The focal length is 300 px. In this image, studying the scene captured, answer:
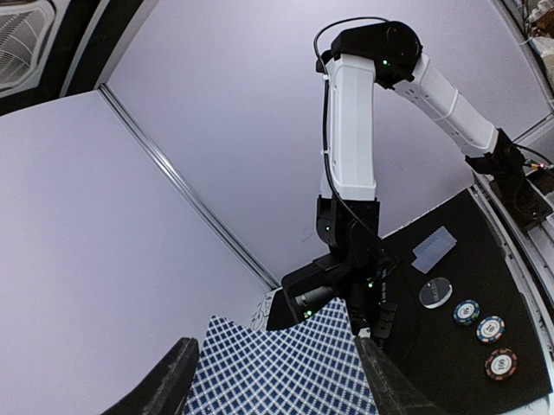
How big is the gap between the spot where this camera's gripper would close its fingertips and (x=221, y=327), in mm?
30

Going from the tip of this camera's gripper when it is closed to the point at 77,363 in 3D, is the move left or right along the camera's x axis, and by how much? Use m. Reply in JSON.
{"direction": "left", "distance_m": 0.420}

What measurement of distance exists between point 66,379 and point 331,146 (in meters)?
0.666

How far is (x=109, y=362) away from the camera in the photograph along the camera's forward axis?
1.708 ft

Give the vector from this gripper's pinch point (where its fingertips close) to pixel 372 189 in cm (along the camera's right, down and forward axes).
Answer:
(11.5, -6.8, 24.1)

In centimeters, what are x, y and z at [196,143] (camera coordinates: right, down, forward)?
(-23.9, -18.6, 87.6)

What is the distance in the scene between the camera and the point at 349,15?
23.20 inches

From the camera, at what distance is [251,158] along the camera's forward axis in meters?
0.838

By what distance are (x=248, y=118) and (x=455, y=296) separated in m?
0.655

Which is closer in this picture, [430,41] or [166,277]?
[430,41]

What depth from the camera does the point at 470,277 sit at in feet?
1.298

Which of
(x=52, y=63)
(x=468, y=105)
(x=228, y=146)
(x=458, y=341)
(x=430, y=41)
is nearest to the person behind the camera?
(x=458, y=341)

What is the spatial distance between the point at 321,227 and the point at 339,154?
95mm

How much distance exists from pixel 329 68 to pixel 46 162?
75.4 centimetres

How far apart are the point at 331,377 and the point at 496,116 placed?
30.24 inches

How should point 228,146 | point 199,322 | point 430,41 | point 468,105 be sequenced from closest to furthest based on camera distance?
point 468,105 → point 430,41 → point 199,322 → point 228,146

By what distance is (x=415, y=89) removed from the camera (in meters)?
0.362

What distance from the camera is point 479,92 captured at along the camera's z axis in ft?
1.844

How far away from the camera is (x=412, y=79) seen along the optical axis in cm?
34.9

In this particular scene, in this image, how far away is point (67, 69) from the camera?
1919 millimetres

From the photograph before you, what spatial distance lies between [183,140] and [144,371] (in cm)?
67.1

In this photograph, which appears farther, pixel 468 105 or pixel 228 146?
pixel 228 146

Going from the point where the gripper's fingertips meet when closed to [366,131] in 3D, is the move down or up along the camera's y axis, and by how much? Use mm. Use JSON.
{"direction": "up", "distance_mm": 139}

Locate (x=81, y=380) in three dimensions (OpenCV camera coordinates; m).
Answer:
(-0.405, 0.374, 0.451)

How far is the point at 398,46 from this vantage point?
1.059 feet

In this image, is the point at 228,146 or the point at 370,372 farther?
the point at 228,146

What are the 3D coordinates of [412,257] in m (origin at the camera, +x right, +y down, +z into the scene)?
(0.285, 0.111, 0.560)
